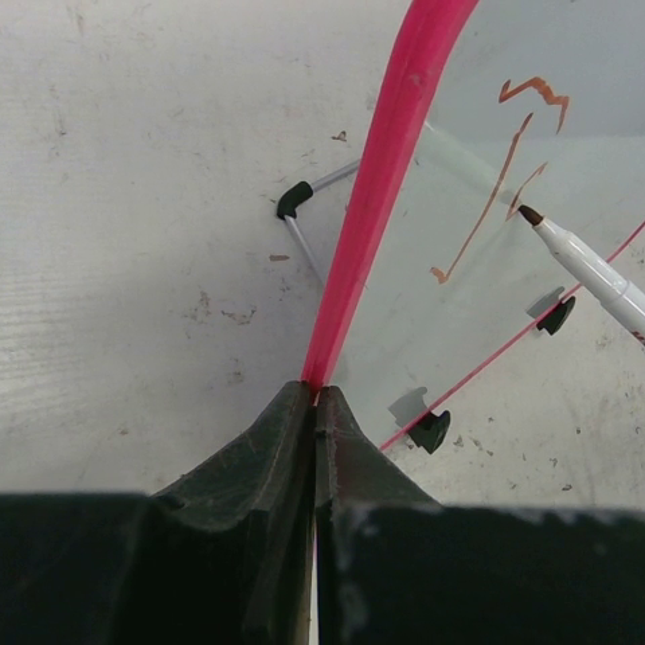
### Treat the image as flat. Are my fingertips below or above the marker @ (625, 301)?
below

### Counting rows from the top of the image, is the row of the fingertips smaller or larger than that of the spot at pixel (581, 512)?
smaller

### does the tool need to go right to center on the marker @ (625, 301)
yes

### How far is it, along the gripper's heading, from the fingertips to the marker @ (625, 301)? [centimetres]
2.4

